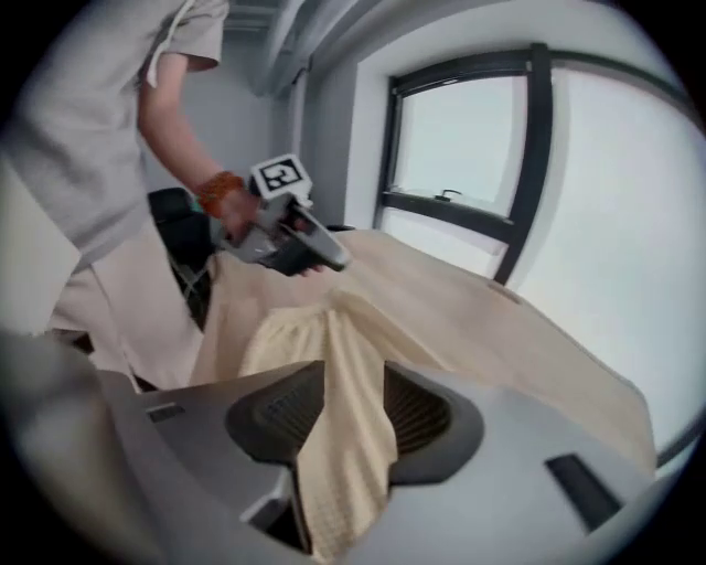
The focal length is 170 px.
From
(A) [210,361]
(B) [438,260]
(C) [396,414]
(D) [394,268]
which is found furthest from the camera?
(B) [438,260]

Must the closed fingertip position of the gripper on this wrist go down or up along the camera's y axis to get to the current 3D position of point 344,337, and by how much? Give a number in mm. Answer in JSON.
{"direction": "down", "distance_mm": 33}

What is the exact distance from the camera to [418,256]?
0.586 metres

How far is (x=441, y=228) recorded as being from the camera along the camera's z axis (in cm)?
86.7

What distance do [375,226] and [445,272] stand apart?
856mm

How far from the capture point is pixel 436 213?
2.786 feet

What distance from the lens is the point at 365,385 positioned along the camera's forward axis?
0.173 metres

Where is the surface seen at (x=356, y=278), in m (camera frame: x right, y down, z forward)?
(0.009, -0.002, 0.419)

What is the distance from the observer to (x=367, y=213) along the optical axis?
1.163m

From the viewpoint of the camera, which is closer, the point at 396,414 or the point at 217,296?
the point at 396,414

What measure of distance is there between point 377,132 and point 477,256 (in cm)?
97.9

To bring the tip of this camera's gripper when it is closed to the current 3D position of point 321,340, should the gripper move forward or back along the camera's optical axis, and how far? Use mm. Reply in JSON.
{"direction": "forward", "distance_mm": 127}

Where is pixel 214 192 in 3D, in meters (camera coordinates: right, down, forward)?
(-0.203, -0.127, 0.184)

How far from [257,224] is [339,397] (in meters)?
0.238

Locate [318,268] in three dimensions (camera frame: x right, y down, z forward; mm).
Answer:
(-61, -18, 285)

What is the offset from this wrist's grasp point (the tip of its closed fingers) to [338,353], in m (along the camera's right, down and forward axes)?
(-0.014, 0.049, 0.108)

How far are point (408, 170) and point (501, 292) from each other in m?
0.973

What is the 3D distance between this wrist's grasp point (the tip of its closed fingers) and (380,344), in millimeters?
128

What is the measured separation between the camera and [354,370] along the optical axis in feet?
0.629

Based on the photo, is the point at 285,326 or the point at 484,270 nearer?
the point at 285,326

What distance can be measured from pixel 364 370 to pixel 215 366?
0.689 ft

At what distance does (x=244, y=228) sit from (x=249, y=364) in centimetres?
19.0

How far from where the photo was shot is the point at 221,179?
190 mm

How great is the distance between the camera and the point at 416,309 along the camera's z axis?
12.87 inches

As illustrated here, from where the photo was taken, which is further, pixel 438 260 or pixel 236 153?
pixel 236 153

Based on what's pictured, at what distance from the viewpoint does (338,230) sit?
93.7 centimetres

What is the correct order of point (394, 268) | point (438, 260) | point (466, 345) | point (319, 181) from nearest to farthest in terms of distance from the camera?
point (466, 345) → point (394, 268) → point (438, 260) → point (319, 181)
